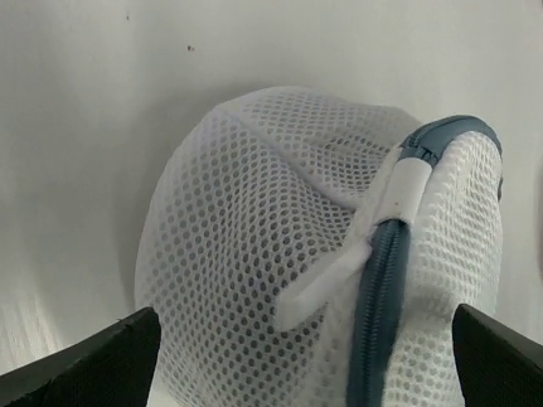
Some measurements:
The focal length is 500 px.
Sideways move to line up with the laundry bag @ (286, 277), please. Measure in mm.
4 left

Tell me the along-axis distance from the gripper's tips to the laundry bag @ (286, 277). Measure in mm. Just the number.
6

